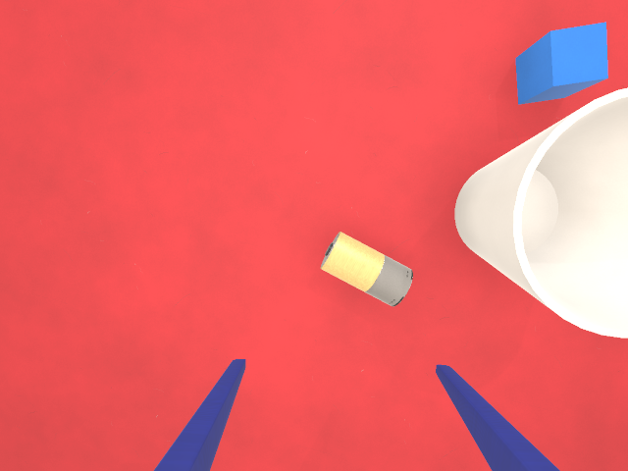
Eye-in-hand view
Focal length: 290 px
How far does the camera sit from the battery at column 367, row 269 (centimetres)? 16.5
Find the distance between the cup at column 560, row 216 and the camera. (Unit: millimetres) 177
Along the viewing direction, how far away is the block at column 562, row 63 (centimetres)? 14.8
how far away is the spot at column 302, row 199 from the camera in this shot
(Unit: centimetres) 18.8
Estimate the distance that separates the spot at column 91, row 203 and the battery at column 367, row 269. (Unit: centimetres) 18.7
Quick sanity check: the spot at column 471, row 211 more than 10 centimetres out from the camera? yes
